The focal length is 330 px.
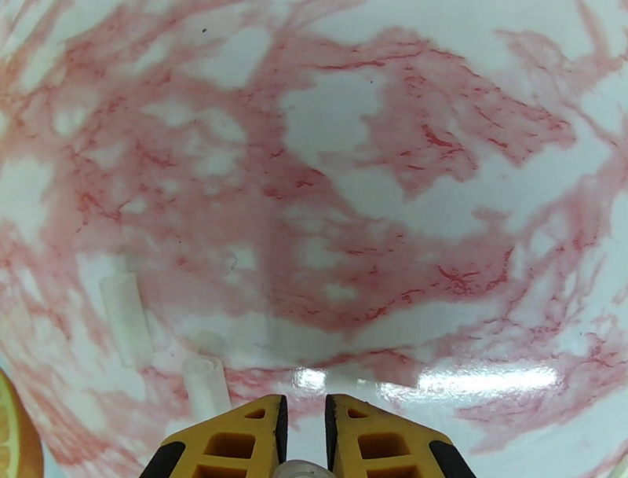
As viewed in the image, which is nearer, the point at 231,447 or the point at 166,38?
the point at 231,447

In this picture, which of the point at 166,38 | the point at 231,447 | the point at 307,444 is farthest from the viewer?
the point at 307,444

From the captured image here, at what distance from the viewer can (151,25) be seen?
0.301 feet

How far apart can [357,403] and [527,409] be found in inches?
2.82

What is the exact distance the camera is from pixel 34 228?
12.9cm

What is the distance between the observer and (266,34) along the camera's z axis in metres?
0.085

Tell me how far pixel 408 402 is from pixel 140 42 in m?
0.161

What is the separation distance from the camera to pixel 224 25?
87 mm

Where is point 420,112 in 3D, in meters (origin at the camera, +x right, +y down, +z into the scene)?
(0.031, -0.035, 0.081)

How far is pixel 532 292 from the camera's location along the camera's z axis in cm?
8.2

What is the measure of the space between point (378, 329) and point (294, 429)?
0.178 feet

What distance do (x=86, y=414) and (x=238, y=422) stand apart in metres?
0.162

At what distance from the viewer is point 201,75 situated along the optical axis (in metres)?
0.092

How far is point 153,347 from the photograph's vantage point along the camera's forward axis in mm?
120

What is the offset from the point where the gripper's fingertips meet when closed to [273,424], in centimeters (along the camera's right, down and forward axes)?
(-1.0, -0.5, -1.9)

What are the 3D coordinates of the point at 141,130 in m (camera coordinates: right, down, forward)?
(-0.058, -0.040, 0.101)

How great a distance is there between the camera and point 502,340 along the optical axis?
88mm

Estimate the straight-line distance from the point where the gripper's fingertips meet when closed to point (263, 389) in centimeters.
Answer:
2.8

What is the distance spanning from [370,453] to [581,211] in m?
0.093

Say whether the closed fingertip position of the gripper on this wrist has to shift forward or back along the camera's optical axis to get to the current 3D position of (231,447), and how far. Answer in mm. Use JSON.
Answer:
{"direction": "back", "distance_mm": 20}

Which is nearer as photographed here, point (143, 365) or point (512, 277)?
point (512, 277)

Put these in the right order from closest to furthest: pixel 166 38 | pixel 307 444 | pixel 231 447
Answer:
pixel 231 447, pixel 166 38, pixel 307 444

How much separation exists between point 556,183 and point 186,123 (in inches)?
4.55

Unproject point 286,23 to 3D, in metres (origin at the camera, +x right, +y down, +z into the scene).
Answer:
(-0.006, -0.066, 0.083)

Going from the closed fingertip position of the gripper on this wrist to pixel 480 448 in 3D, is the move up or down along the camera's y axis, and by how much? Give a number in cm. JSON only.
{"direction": "down", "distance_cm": 3.2}

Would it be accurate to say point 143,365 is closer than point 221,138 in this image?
No

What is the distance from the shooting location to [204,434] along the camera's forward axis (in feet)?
0.214
